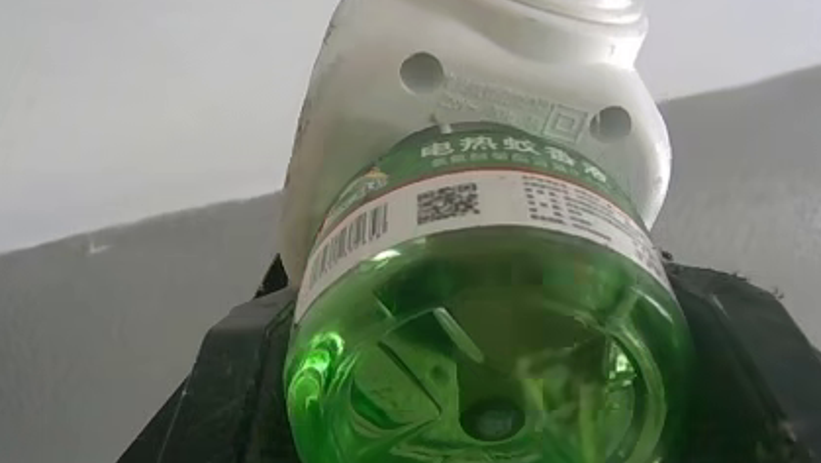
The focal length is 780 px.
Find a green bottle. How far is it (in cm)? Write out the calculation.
Position in the image: (488, 360)
Opposite edges: (292, 335), (688, 335)
Size in pixels = 688 - 292 = 396 px
Real size ≈ 3.8 cm
Distance = focal length × real size / size in pixels = 780 × 3.8 / 396 = 7.5 cm
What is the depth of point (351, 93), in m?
0.09
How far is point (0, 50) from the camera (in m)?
0.36
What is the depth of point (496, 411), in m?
0.08
